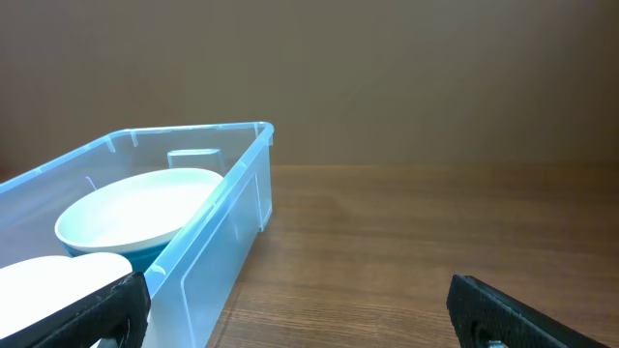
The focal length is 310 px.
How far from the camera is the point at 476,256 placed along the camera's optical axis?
358 mm

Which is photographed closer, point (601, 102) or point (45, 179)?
point (45, 179)

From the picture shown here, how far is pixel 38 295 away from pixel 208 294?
0.16m

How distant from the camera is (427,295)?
1.038ft

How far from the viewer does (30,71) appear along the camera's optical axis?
0.68 m

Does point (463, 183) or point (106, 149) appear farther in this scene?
point (463, 183)

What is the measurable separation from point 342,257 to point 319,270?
0.03m

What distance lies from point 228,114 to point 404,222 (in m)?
0.40

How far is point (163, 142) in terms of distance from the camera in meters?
0.49

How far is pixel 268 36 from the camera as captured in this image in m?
0.56

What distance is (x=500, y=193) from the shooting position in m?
0.48

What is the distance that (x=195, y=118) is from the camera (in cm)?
65.4

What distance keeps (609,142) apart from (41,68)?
1109 millimetres

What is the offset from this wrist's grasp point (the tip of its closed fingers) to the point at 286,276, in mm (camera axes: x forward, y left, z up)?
(264, 23, -84)

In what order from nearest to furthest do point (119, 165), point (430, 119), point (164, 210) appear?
point (164, 210) < point (119, 165) < point (430, 119)

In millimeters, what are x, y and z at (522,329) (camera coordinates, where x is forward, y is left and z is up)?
(65, -45, -33)

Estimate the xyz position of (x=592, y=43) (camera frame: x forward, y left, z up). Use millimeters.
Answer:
(475, -436, 197)

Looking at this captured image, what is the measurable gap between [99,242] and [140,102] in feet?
1.20

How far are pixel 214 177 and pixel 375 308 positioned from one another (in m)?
0.28

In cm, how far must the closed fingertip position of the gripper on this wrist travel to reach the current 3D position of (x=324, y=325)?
23.0

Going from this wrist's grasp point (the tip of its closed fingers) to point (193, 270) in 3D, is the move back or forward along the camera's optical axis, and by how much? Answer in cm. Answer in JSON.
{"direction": "forward", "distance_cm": 14.1}

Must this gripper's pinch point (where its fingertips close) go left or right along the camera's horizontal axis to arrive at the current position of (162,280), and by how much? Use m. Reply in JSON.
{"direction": "left", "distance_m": 0.088}

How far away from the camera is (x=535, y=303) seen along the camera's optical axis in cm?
29.6

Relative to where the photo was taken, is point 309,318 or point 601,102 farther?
point 601,102

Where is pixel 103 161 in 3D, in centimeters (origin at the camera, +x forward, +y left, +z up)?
(46.8, 30.5, 1.7)

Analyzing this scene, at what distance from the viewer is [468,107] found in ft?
1.80

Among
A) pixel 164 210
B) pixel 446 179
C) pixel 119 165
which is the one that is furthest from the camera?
pixel 446 179
